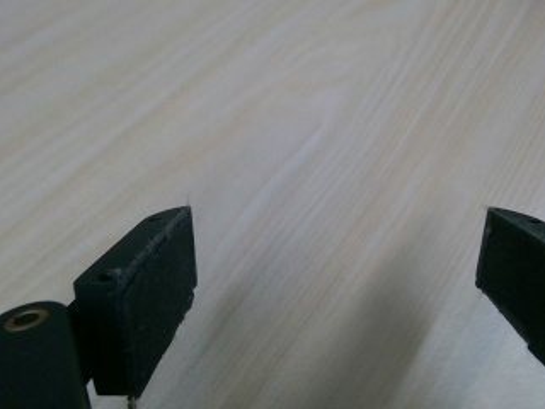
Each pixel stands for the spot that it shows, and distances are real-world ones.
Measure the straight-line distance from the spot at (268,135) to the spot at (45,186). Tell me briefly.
Around 3.4 inches, point to point.
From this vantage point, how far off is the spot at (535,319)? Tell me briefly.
Approximately 2.8 inches.
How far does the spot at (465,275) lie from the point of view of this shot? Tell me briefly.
About 4.8 inches.
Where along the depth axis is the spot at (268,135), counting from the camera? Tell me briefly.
It's about 5.9 inches away.
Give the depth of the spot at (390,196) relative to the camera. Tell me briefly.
It's 5.3 inches away.
